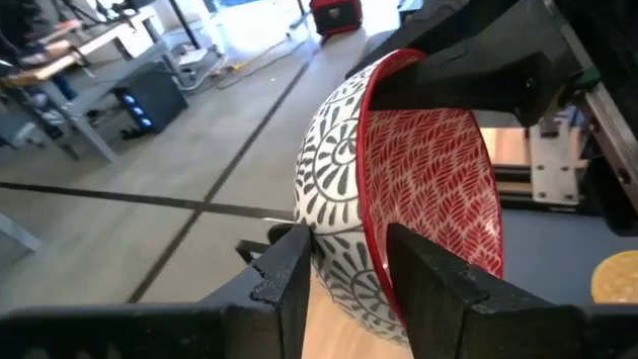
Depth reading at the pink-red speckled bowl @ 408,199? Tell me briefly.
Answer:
It's 0.5 ft away.
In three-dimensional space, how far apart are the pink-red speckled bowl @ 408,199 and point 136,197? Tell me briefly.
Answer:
About 8.4 ft, straight-line.
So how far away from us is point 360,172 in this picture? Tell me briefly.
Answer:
0.3 ft from the camera.
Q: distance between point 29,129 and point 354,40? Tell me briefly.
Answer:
It comes to 12.9 ft.
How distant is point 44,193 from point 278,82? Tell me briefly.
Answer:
Roughly 7.5 ft in a straight line.
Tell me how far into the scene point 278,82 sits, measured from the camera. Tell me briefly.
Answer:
About 10.0 ft from the camera.
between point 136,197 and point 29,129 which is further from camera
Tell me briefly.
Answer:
Point 29,129.
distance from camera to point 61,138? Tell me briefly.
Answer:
That's 10.4 ft.
